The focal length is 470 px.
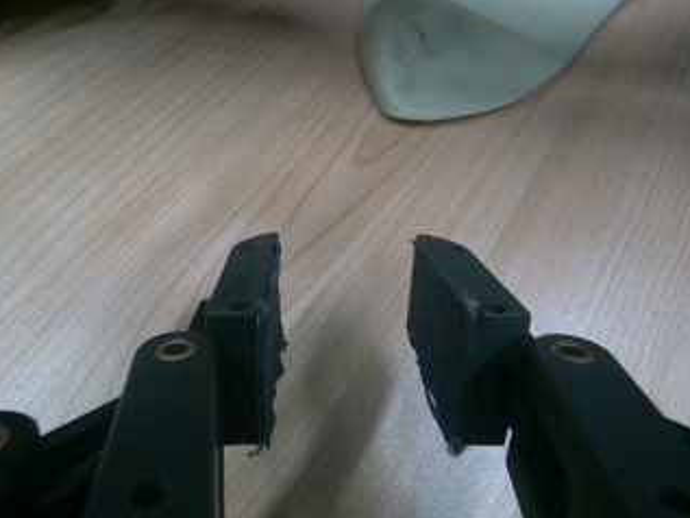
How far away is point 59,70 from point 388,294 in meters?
0.131

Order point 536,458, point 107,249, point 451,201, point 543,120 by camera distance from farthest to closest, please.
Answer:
1. point 543,120
2. point 451,201
3. point 107,249
4. point 536,458

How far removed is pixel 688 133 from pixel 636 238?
2.21 inches

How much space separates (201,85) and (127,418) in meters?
0.128

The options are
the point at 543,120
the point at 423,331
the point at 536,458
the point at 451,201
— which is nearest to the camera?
the point at 536,458

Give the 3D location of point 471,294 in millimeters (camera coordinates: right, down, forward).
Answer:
(20, 6, 77)

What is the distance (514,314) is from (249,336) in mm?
40

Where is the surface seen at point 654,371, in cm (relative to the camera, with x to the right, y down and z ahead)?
(7.9, 2.9, 12.8)

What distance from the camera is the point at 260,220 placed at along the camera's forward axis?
0.133 m

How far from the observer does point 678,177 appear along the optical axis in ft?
0.538

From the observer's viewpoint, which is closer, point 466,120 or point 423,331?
point 423,331

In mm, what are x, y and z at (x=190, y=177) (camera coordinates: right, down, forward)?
(-46, -24, 136)

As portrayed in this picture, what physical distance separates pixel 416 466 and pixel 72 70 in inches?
6.26

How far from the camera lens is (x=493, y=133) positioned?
162 millimetres

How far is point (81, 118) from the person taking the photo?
141 mm

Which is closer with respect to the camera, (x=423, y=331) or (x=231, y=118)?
(x=423, y=331)

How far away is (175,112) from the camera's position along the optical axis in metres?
0.148

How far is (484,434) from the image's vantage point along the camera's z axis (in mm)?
79

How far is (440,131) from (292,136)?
49 mm

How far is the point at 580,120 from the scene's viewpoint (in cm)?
17.1

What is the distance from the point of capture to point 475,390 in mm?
77

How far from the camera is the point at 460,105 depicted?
6.41 inches
